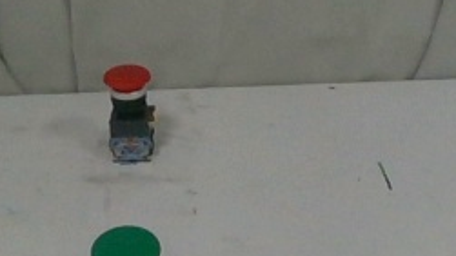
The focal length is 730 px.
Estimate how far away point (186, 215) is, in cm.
54.1
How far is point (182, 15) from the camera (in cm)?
65.6
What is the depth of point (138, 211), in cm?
54.7
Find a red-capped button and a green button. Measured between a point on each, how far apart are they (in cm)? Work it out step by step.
Red-capped button: at (126, 78), depth ≈ 57.4 cm
Green button: at (126, 251), depth ≈ 39.3 cm
Gap across the image ≈ 10.8 cm
Depth gap = 57.4 - 39.3 = 18.1 cm
Total distance = √(gap across the image² + depth gap²) = √(10.8² + 18.1²) = 21.1 cm
